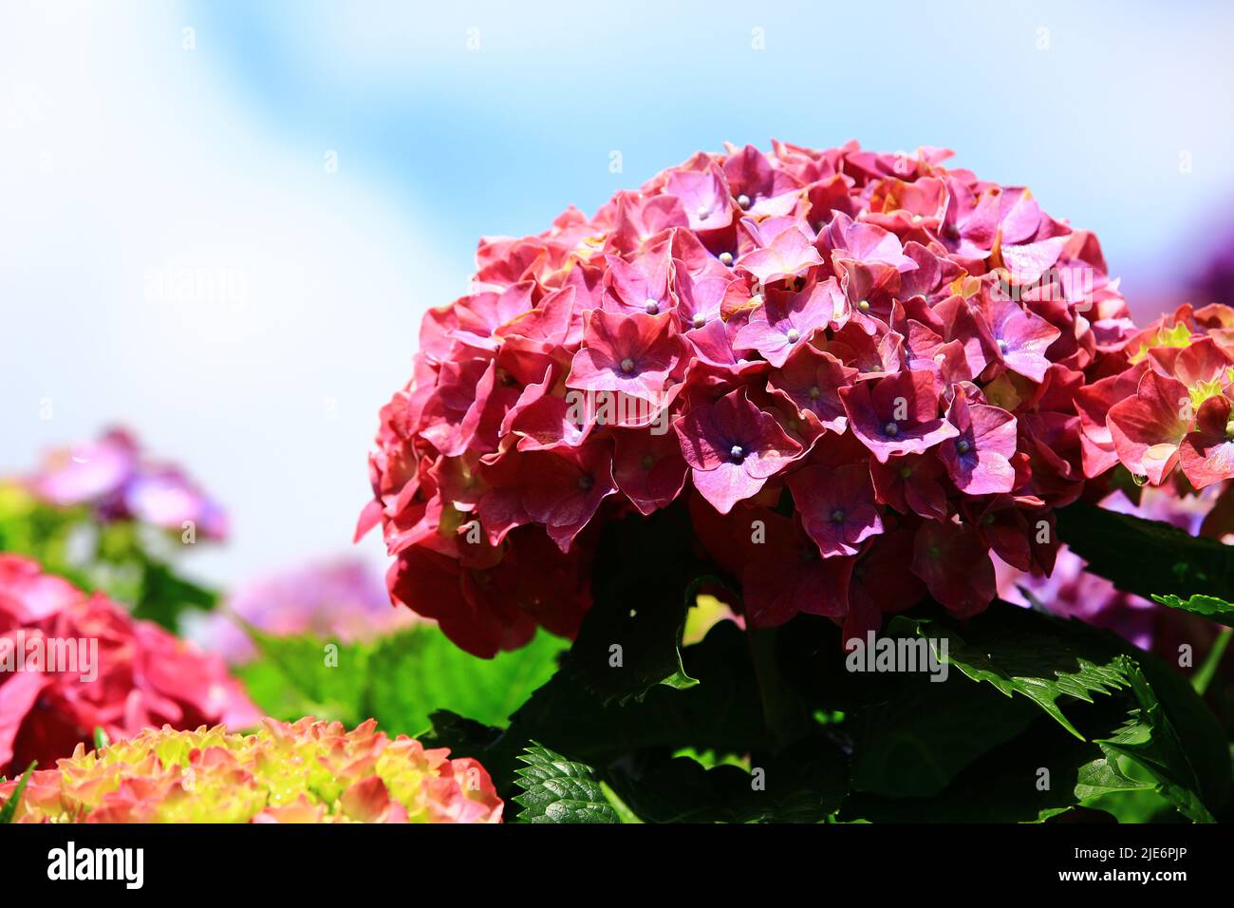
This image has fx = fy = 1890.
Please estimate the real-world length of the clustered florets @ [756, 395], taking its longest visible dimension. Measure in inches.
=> I'd guess 6.7 in.
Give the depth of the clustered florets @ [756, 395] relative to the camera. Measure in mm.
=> It's roughly 405 mm from the lens.
